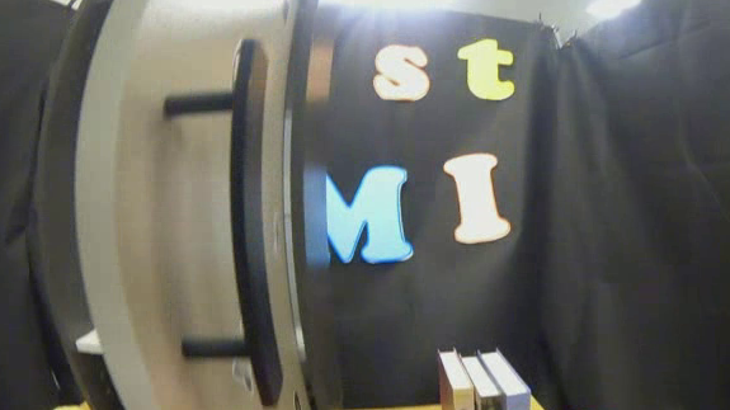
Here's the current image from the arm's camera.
Query: Please tell me the depth of point (634, 171) as seen from the camera. No need to be exact. Write numbers in words.
Result: eight hundred forty millimetres
Query: Point (530, 397) — depth? No need to be exact. Write numbers in words.
Result: four hundred thirty-one millimetres
Query: Need depth of point (479, 259) from the camera. No need to be exact. Write numbers in words.
Result: one thousand one hundred eight millimetres
Query: Quick sanity check: point (639, 138) more than 430 millimetres out from the camera?
Result: yes
Query: point (483, 331) or point (464, 403) nearer to camera
Result: point (464, 403)
Query: How far does point (483, 331) sit from point (479, 259)? No need to be exact. Write numbers in words.
Result: two hundred thirty-nine millimetres
Query: From where this photo was taken, how far away is point (380, 394)? No need to be exact. Write numbers in words.
Result: one thousand fourteen millimetres
